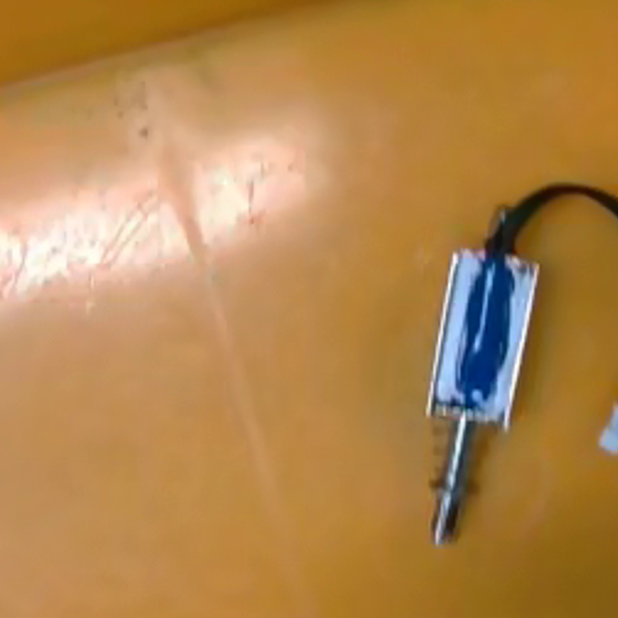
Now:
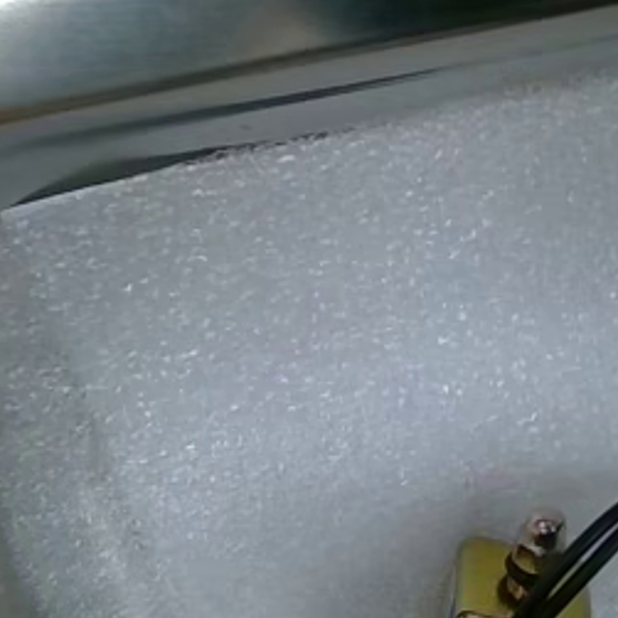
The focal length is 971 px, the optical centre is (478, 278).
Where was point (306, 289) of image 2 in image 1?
out of view
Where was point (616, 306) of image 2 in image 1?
out of view
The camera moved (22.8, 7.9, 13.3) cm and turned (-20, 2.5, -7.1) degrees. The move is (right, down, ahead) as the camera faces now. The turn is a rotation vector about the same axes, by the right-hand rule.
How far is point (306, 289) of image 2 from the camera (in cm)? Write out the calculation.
In image 1: out of view, so can't triangulate
Depth ≈ 10.5 cm
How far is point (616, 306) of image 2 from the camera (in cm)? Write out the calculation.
In image 1: out of view, so can't triangulate
Depth ≈ 10.7 cm
